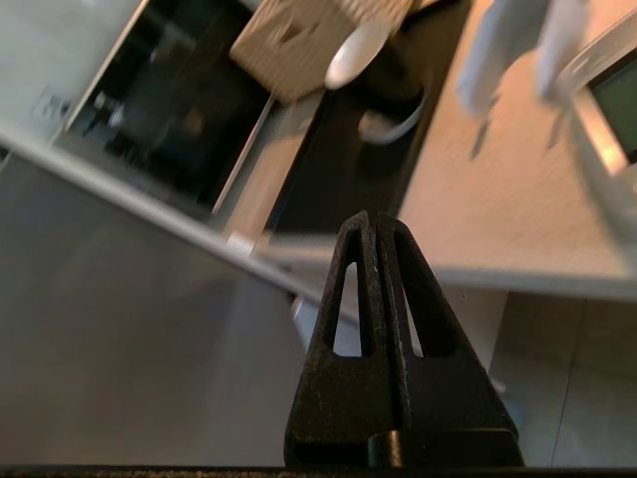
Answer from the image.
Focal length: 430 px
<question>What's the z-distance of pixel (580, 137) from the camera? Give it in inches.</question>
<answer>13.9 in</answer>
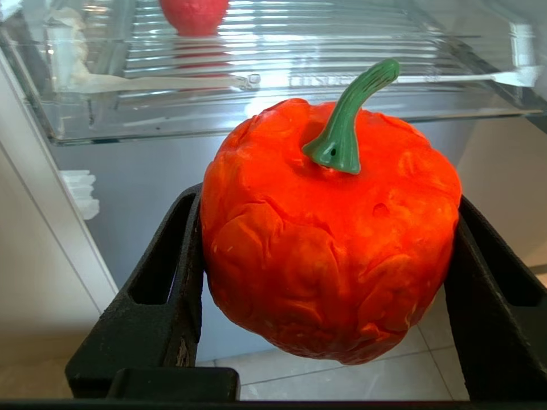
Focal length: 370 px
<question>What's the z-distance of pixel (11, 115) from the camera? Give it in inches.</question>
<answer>20.0 in</answer>
